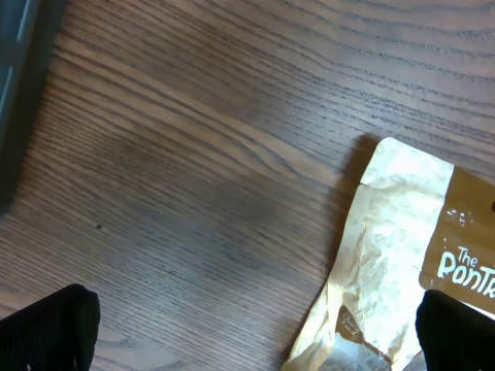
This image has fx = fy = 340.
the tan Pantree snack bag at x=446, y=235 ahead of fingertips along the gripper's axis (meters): 0.074
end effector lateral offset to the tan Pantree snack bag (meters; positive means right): +0.100
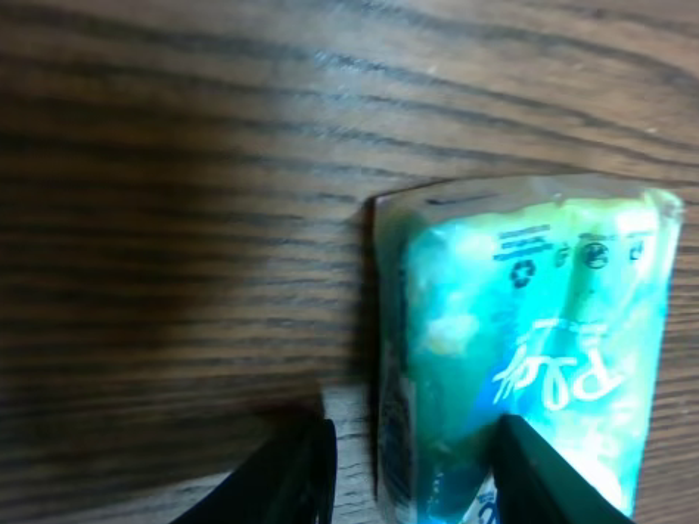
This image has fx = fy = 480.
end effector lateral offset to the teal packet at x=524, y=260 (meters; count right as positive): +0.021
